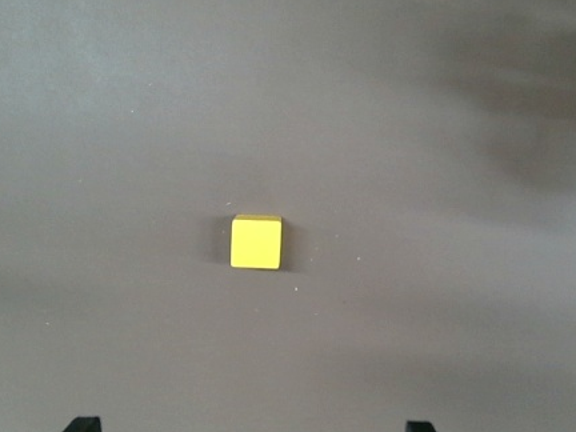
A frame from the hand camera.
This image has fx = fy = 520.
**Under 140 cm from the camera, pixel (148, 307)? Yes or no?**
yes

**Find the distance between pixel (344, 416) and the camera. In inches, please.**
Approximately 23.3 in.

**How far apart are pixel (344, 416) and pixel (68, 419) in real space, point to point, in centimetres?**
Approximately 32.7 cm.

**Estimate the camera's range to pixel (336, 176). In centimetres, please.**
Around 56.4 cm.

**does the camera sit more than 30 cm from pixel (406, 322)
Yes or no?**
yes

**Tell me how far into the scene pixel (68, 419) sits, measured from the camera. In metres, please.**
Maybe 0.599 m.

